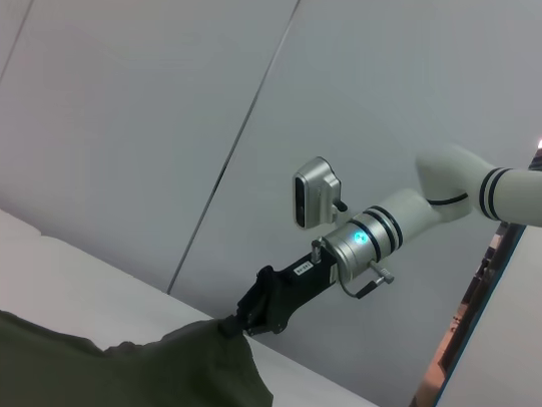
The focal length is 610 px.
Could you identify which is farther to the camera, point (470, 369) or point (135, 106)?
point (470, 369)

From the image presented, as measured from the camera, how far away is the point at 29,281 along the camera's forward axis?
0.685 meters

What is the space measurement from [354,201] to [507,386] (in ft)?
5.389

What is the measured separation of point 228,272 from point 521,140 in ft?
1.410

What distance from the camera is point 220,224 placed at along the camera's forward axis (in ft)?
2.858

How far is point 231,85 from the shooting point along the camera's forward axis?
2.812 ft

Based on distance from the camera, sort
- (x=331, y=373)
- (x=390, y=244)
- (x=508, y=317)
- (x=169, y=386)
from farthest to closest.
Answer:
(x=508, y=317) > (x=331, y=373) > (x=390, y=244) > (x=169, y=386)

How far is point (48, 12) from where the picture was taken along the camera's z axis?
889mm

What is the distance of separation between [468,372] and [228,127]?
1701 mm

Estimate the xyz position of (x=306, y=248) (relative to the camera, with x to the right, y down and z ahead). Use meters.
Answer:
(0.049, 0.062, 0.855)

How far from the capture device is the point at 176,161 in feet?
2.871

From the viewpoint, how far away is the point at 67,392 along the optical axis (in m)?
0.472

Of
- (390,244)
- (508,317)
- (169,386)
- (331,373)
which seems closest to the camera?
(169,386)

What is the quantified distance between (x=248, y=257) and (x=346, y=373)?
209mm

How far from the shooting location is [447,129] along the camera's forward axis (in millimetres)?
821

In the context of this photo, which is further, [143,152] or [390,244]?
[143,152]

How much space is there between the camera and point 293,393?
715 millimetres

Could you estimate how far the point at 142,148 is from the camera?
881 mm

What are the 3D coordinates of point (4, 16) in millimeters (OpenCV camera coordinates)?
(-395, -277, 899)

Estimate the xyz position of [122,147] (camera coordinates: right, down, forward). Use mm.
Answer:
(-217, -81, 886)

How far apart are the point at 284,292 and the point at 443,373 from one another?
1.999 meters

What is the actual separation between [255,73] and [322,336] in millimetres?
379

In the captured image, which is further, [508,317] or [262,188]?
[508,317]
